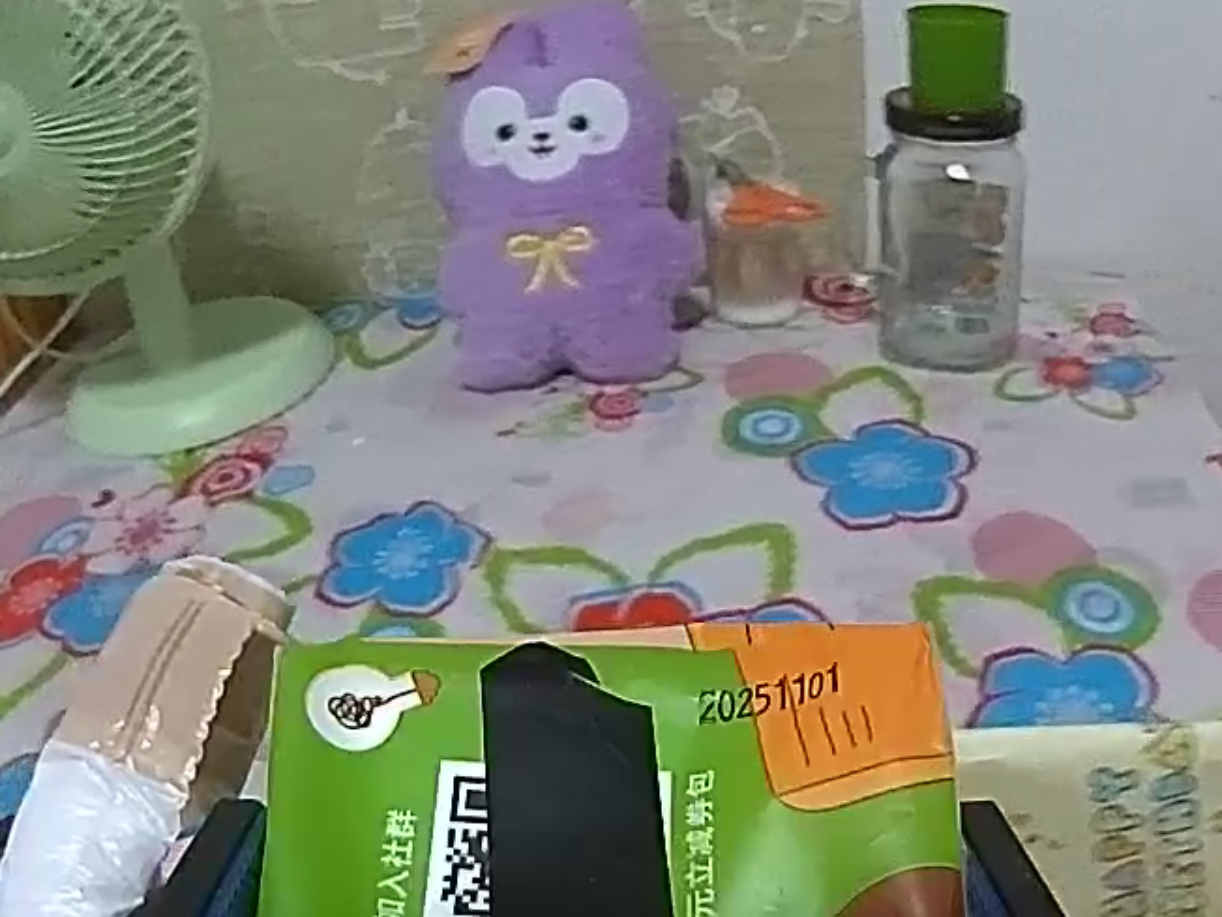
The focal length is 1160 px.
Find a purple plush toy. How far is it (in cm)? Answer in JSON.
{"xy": [568, 259], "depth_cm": 59.2}
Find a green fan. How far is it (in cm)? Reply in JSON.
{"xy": [15, 66], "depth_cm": 45.0}
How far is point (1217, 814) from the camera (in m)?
0.248
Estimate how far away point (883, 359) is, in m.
0.613
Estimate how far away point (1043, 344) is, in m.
0.615
